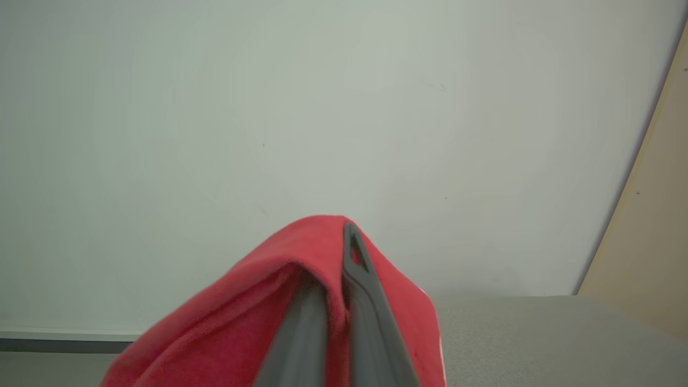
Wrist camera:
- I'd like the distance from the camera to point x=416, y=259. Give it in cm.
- The depth is 81.2cm.
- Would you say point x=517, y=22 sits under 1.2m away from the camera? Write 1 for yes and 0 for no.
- 1
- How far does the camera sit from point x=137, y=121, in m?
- About 0.531m from the camera.
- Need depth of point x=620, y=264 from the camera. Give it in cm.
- Point x=620, y=264 sits about 91.2cm away.
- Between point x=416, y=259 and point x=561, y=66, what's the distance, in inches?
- Roughly 28.0in.
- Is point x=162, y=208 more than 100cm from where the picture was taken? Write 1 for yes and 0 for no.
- 0
